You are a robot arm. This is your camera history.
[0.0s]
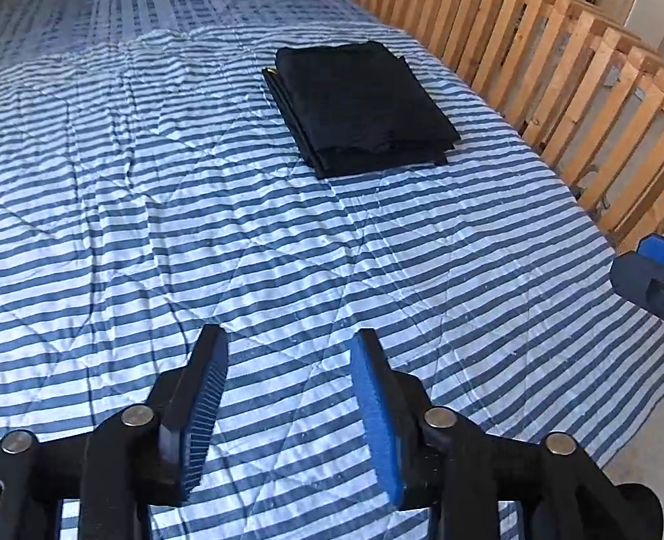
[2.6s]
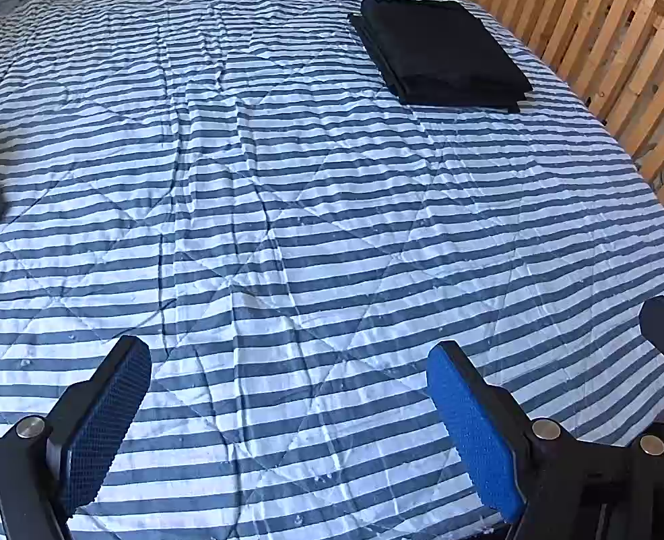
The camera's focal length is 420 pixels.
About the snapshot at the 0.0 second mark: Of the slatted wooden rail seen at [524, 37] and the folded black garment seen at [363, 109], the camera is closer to the folded black garment.
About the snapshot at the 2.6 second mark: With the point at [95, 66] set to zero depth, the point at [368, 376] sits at -154 mm.
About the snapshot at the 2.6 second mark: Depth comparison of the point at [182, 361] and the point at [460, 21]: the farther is the point at [460, 21].
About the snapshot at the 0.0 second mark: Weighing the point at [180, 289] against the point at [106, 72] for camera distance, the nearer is the point at [180, 289].
